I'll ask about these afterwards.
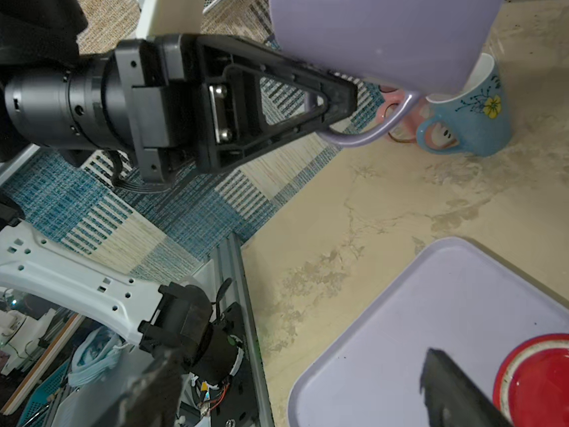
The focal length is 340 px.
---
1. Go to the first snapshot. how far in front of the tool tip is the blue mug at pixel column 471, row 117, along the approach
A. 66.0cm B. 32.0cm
B
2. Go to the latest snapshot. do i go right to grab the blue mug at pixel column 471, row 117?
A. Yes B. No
A
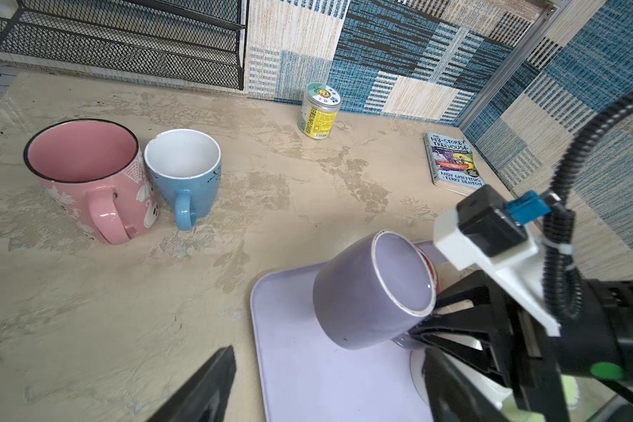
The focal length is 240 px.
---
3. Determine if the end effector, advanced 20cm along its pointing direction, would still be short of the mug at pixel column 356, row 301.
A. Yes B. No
B
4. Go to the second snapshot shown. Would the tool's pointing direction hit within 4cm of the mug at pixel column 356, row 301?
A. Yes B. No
B
